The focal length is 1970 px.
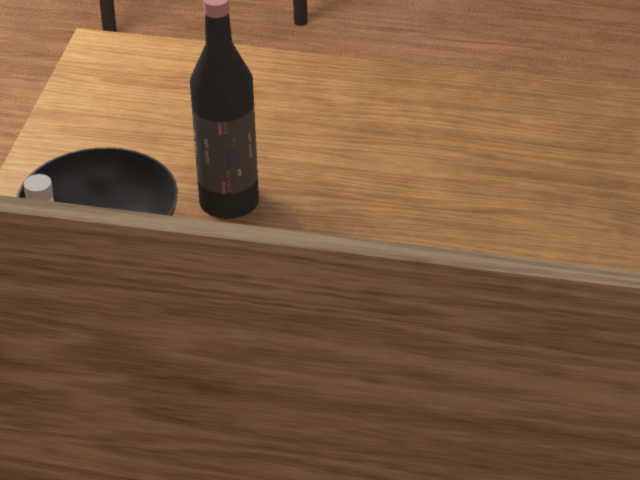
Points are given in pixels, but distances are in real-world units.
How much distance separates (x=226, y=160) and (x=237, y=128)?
0.156 feet

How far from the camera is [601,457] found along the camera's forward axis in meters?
1.648

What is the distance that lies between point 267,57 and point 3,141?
106.2 cm

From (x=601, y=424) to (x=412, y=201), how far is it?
88.3cm

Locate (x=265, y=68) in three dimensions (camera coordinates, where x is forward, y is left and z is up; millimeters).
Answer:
(2704, 75, 236)

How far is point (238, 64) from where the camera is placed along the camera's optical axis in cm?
233.8

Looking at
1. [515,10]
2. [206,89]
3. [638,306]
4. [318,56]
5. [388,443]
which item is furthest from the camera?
[515,10]

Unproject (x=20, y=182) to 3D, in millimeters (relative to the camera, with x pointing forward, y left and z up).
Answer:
(2521, 384, 74)

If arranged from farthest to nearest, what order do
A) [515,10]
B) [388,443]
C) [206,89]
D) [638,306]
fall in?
[515,10] > [206,89] > [388,443] > [638,306]

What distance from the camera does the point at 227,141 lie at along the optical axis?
2.379 metres

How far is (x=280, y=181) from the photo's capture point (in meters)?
2.512

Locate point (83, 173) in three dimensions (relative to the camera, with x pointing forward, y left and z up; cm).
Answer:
(247.1, 29.7, 8.3)

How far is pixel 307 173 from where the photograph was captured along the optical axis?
2523 mm

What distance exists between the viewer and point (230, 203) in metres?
2.441

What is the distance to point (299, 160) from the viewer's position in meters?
2.544

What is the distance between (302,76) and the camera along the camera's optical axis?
268.8 centimetres

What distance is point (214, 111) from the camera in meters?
2.351

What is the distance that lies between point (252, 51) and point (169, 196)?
1.273 feet

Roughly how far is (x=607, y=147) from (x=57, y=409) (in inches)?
40.95

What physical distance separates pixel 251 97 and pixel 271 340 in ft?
2.532

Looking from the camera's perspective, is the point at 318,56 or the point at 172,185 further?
the point at 318,56

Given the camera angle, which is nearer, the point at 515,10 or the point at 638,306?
the point at 638,306
